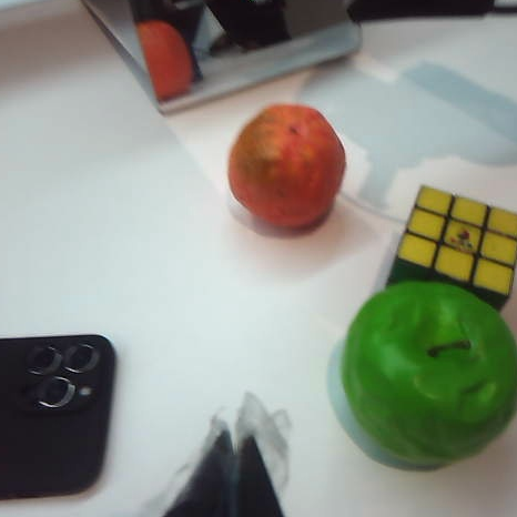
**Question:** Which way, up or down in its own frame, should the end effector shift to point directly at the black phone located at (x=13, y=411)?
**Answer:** Down.

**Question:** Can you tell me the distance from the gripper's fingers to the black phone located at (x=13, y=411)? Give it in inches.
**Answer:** 8.1 inches.

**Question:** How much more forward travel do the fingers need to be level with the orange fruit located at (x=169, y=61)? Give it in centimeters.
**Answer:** 33.6 centimeters.

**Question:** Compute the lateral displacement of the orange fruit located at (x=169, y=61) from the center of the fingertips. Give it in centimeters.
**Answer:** 8.0 centimeters left.

